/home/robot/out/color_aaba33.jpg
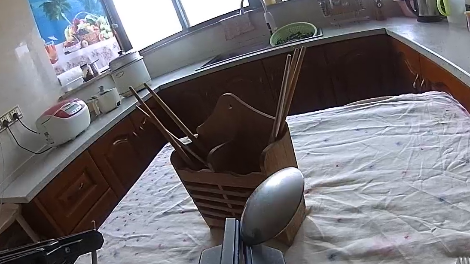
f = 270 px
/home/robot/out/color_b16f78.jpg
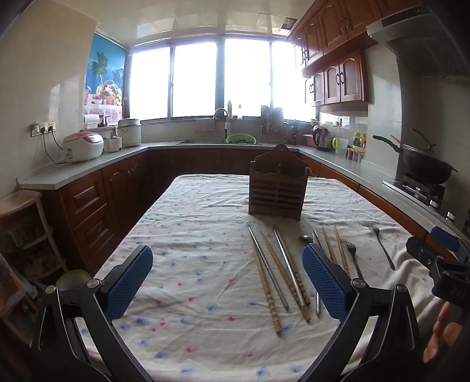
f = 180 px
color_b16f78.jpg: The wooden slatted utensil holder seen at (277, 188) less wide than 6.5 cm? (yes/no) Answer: no
